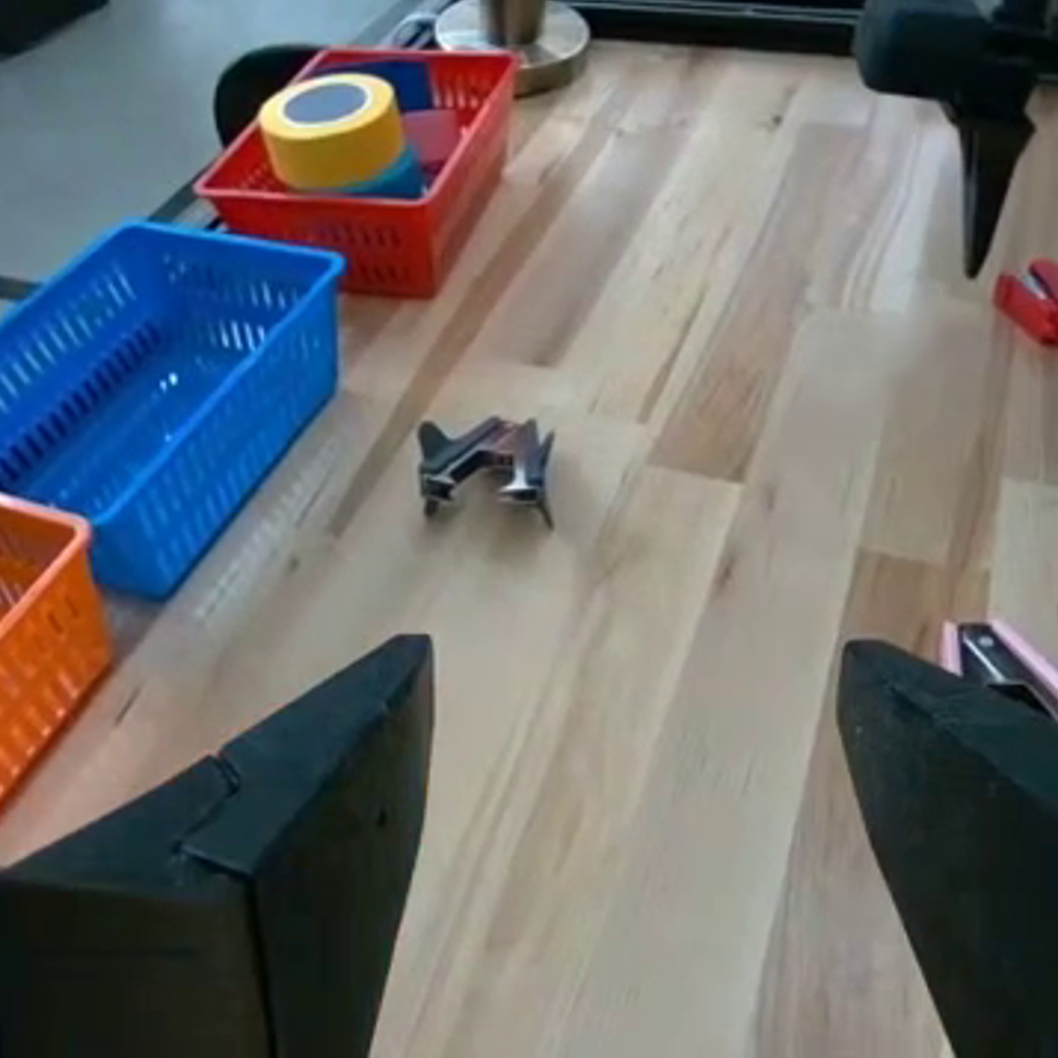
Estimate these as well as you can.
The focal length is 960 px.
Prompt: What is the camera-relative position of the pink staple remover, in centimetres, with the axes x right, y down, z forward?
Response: [13.0, 3.4, 28.9]

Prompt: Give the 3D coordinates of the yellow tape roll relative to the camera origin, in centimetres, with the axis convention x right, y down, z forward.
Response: [-9.9, -18.1, 41.6]

